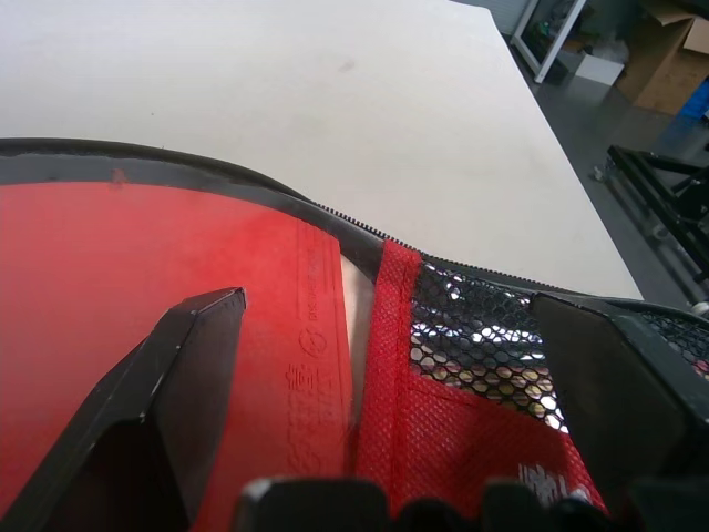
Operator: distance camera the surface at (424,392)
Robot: Approximately 10.5 centimetres.
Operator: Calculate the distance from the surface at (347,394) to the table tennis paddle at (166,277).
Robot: Approximately 5.5 centimetres.
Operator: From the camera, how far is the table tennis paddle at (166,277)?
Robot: Approximately 11.3 centimetres.
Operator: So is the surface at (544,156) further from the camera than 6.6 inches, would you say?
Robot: Yes.
